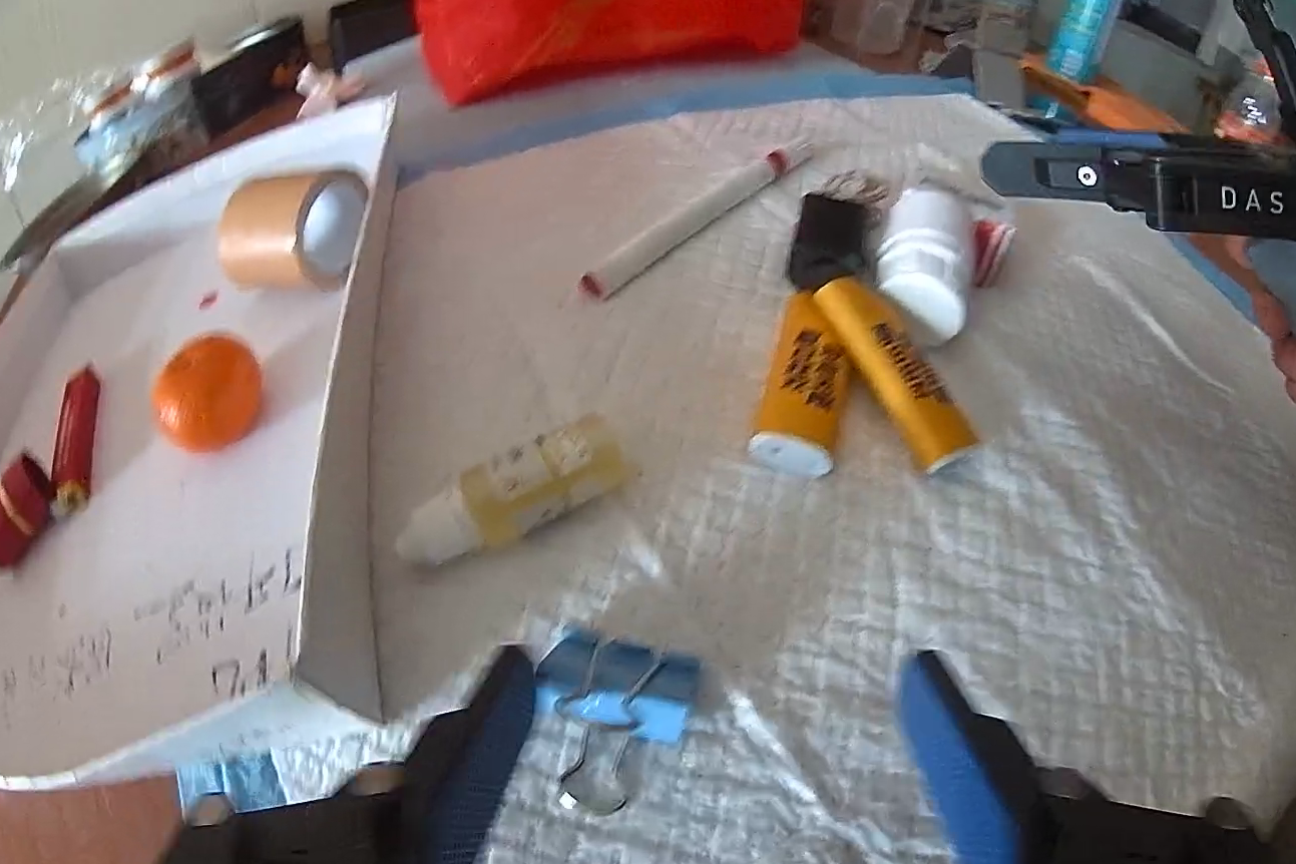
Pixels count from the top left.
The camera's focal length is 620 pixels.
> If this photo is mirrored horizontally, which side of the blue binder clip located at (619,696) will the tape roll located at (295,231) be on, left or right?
Right.
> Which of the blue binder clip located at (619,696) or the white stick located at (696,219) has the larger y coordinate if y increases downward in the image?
The blue binder clip.
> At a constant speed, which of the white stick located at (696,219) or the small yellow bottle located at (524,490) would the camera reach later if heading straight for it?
The white stick.
